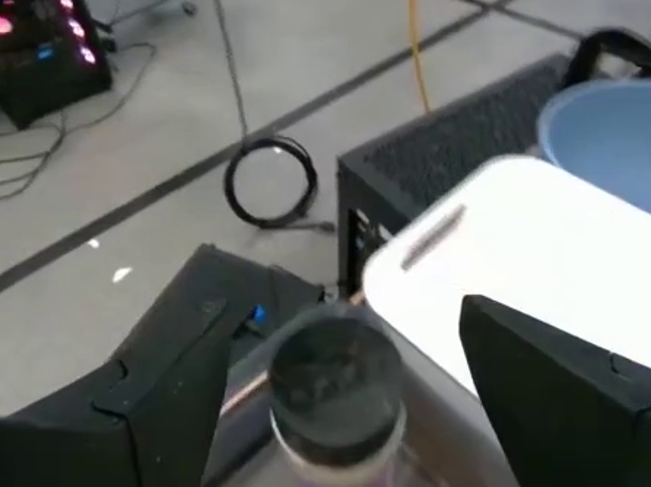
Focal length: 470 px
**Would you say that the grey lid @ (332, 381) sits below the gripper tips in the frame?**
Yes.

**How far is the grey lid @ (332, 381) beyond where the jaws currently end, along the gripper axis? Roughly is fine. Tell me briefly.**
25 mm in the pointing direction.

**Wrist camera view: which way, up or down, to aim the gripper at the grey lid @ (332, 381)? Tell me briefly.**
Looks like down.

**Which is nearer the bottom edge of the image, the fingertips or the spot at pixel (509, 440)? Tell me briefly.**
The spot at pixel (509, 440) is closer to the bottom edge than the fingertips.

